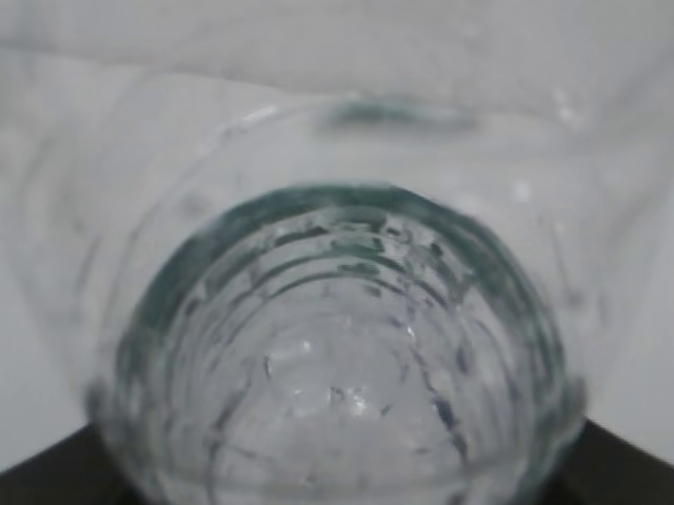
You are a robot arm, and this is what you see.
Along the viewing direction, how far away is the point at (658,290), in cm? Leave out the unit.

27.0

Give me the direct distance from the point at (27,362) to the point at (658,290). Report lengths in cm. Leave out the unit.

31.0

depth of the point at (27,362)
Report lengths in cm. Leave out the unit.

23.8

